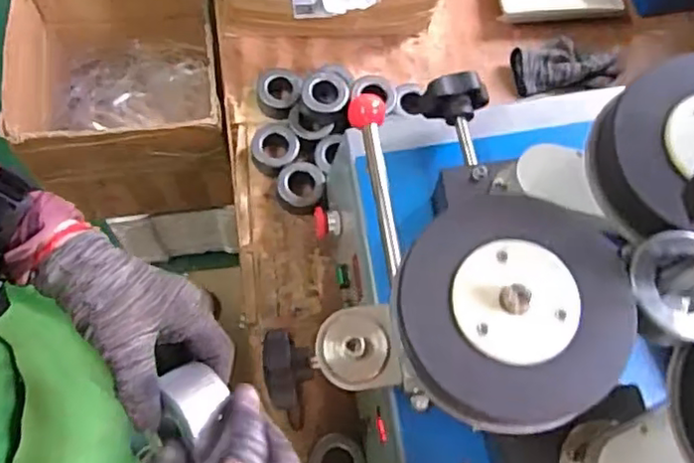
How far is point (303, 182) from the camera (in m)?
0.806
